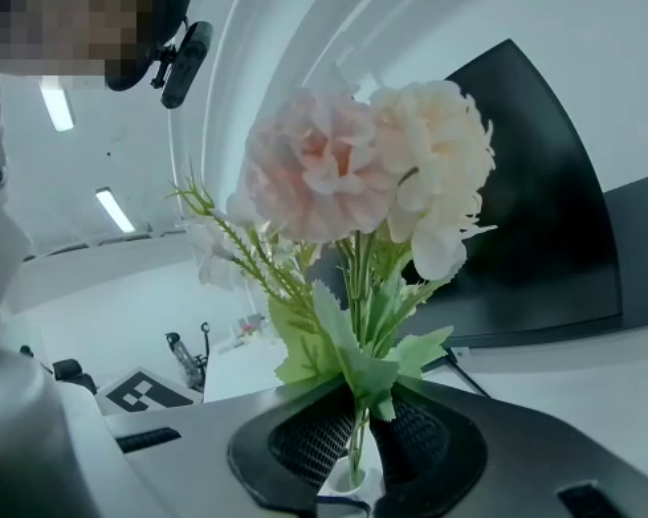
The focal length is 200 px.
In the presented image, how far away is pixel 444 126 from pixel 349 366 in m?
0.115

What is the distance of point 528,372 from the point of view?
0.193 meters

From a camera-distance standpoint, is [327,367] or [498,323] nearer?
[327,367]

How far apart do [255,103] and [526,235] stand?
1.254 meters

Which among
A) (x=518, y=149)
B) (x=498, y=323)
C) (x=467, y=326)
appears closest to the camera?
(x=518, y=149)

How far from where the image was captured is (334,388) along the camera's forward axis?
0.077 metres

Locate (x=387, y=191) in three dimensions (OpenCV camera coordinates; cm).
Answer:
(2.5, -2.8, 7.6)

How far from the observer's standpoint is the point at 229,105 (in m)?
0.862

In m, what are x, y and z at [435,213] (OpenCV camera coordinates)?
(0.047, -0.020, 0.076)

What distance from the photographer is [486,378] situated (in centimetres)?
24.5

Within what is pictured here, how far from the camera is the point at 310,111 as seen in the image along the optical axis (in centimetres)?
7.4

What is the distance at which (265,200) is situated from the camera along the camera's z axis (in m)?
0.088

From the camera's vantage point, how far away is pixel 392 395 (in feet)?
0.246

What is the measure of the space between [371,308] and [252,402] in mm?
68

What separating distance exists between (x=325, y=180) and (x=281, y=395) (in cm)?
8.9

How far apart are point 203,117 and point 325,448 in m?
1.313

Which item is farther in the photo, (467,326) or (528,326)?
(467,326)

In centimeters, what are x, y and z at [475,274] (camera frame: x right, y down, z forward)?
(19.3, 1.9, 21.2)

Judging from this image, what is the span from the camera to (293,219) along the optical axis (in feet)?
0.286

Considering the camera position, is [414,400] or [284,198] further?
[284,198]

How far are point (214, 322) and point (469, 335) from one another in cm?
364.4

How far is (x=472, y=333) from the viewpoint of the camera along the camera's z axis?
229 mm

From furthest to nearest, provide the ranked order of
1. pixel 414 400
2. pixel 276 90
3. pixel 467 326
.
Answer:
1. pixel 276 90
2. pixel 467 326
3. pixel 414 400
